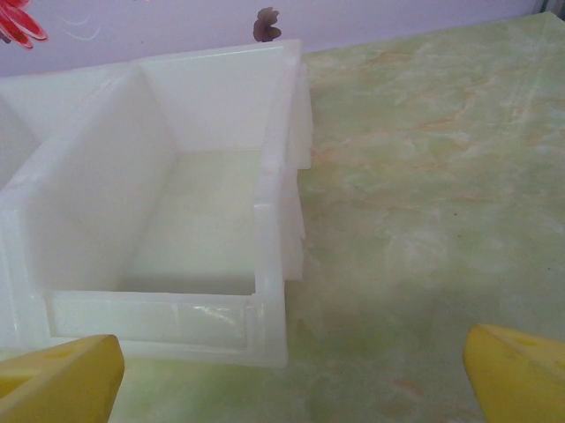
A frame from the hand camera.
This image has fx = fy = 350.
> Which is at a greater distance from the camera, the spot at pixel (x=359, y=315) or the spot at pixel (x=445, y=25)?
spot at pixel (x=445, y=25)
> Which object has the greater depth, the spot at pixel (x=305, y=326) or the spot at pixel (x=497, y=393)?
spot at pixel (x=305, y=326)
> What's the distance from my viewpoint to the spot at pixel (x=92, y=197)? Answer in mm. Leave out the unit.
184
